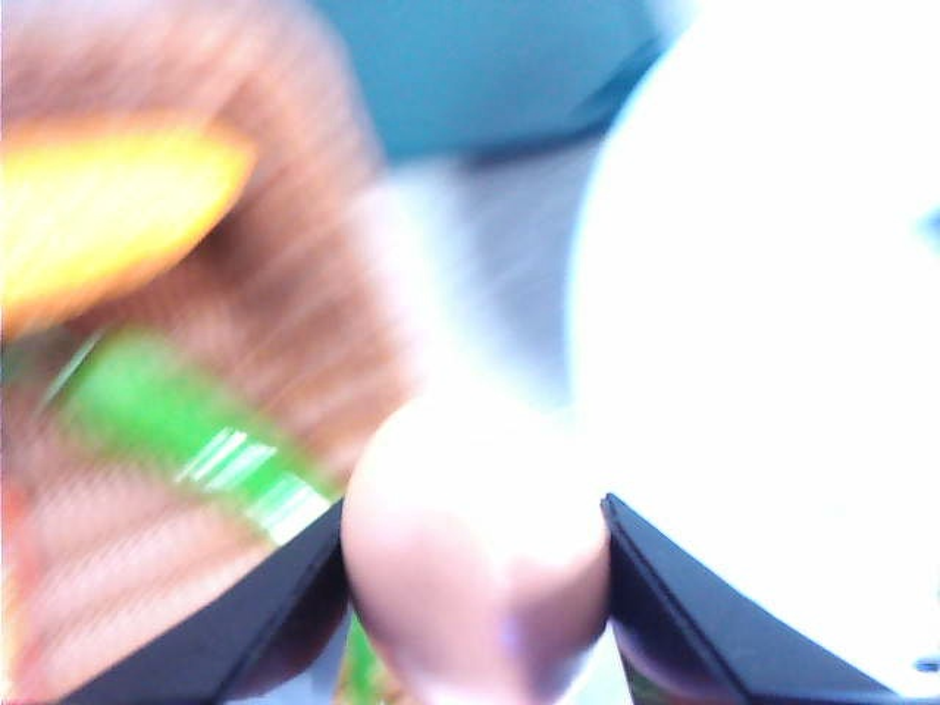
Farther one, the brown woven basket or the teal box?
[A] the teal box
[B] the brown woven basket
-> A
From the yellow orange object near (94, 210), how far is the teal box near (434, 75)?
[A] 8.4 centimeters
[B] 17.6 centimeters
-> B
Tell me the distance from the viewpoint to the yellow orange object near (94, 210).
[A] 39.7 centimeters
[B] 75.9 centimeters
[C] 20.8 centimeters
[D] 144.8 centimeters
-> C
